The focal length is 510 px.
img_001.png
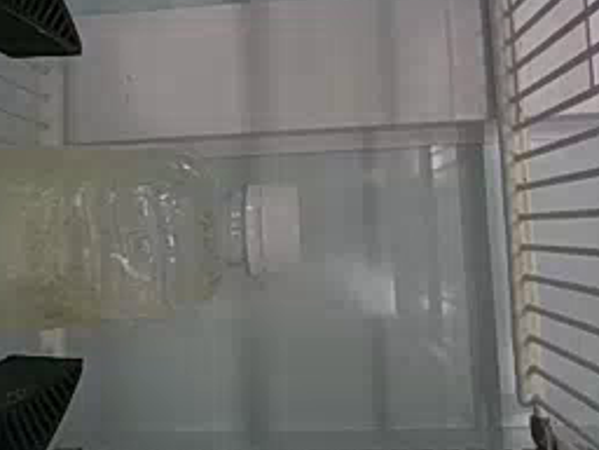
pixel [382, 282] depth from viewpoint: 0.33 m
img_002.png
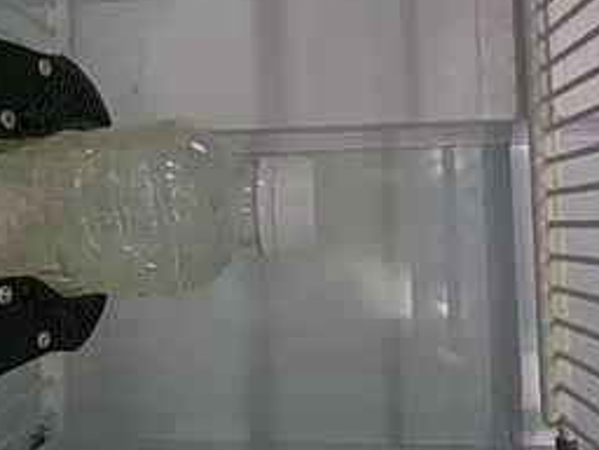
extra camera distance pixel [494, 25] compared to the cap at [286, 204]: 0.14 m
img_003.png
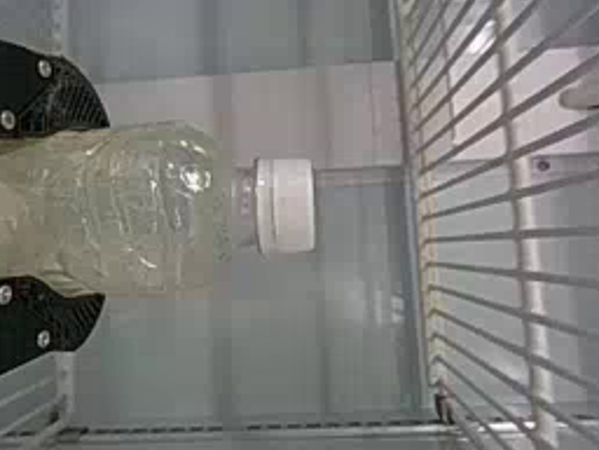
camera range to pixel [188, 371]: 0.41 m
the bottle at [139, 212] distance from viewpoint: 0.14 m
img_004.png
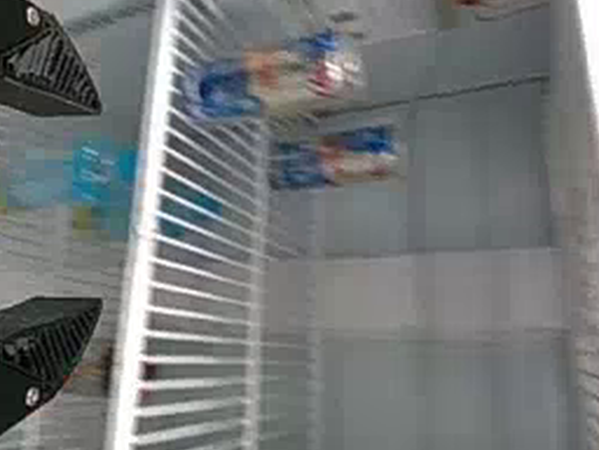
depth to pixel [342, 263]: 0.64 m
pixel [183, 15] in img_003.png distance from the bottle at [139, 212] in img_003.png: 0.33 m
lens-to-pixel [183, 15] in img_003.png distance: 0.42 m
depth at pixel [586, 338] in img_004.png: 0.50 m
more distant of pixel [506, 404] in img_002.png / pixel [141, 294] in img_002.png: pixel [506, 404] in img_002.png
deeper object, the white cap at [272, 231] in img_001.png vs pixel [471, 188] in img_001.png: pixel [471, 188] in img_001.png
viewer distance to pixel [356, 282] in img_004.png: 0.63 m
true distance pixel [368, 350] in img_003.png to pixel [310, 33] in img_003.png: 0.26 m
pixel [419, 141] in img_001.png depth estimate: 0.32 m
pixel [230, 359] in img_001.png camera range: 0.33 m
